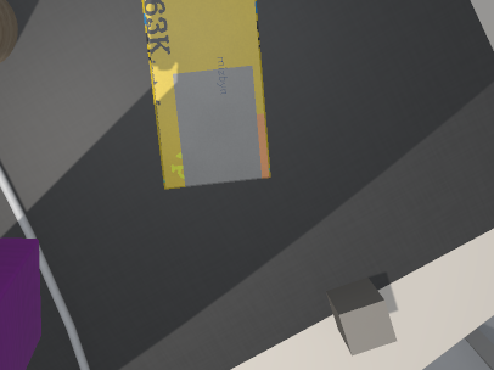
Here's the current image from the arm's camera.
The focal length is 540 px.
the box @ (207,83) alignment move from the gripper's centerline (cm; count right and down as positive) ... (-1.1, -2.5)
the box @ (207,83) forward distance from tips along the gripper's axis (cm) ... 11.7
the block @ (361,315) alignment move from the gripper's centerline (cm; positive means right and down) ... (8.0, 11.9)
